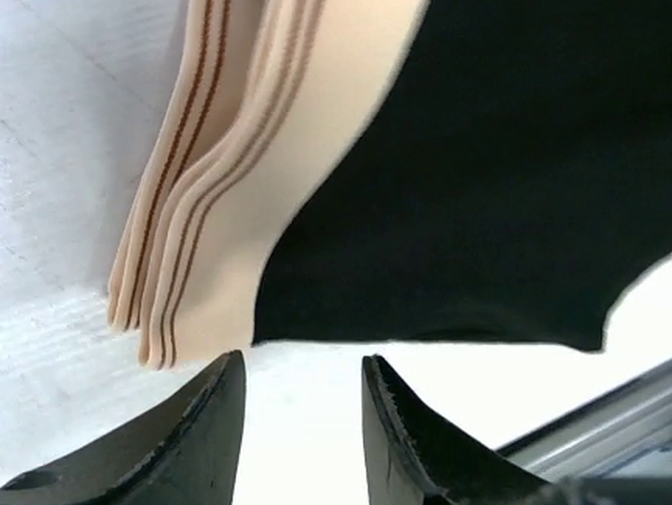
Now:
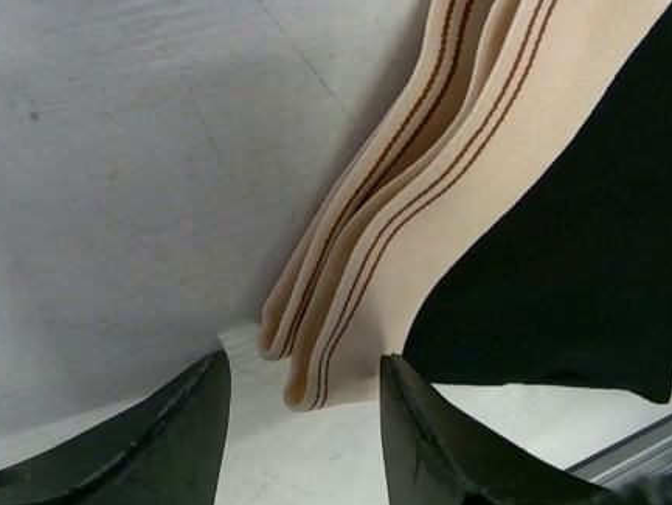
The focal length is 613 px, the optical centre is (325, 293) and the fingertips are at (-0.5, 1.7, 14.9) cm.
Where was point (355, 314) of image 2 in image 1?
[187, 284]
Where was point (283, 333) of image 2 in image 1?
[124, 305]
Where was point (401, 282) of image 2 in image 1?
[232, 251]
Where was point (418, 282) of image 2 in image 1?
[251, 250]
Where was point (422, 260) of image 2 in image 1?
[247, 231]
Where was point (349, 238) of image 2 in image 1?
[167, 218]
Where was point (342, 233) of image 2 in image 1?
[161, 215]
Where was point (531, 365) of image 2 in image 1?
[411, 321]
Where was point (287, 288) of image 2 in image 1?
[122, 264]
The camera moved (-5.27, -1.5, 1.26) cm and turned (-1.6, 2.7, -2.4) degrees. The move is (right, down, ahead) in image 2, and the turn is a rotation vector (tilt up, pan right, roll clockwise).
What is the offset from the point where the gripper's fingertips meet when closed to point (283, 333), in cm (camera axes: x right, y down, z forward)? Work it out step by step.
Match in image 1: (124, 305)
Lens distortion: small
With the camera's turn undone = (124, 305) rotated by (1.6, -2.7, 2.4) degrees = (92, 279)
Shift in x = 92 - 283 = -191 px
Pixels from centre = 92 - 325 = -233 px
Depth = (focal length * move right - pixels from centre * move ahead) / shift = (613 * (-5.27) - (-233) * 1.26) / (-191) = (-3230.51 - (-293.58)) / (-191) = -2936.93 / (-191) = 15.4 cm
Right of the camera = (x - centre x) * depth / focal length = (283 - 325) * 15.4 / 613 = -1.1 cm
Down from the camera = (y - centre y) * depth / focal length = (333 - 293) * 15.4 / 613 = 1.0 cm
From the fingertips = (right, down, depth) - fingertips = (-1.1, 1.0, 15.4) - (-0.5, 1.7, 14.9) = (-0.6, -0.7, 0.5) cm
Would closing now pinch that exact spot? maybe
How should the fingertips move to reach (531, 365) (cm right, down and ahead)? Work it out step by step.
Match in image 1: (411, 321)
Lens distortion: small
With the camera's turn undone = (411, 321) rotated by (1.6, -2.7, 2.4) degrees = (381, 307)
Shift in x = 381 - 531 = -150 px
Pixels from centre = 381 - 325 = 56 px
Depth = (focal length * move right - pixels from centre * move ahead) / shift = (613 * (-5.27) - 56 * 1.26) / (-150) = (-3230.51 - 70.56) / (-150) = -3301.07 / (-150) = 22.0 cm
Right of the camera = (x - centre x) * depth / focal length = (531 - 325) * 22.0 / 613 = 7.4 cm
Down from the camera = (y - centre y) * depth / focal length = (365 - 293) * 22.0 / 613 = 2.6 cm
From the fingertips = (right, down, depth) - fingertips = (7.4, 2.6, 22.0) - (-0.5, 1.7, 14.9) = (7.9, 0.9, 7.1) cm
Would closing now pinch that exact spot? no
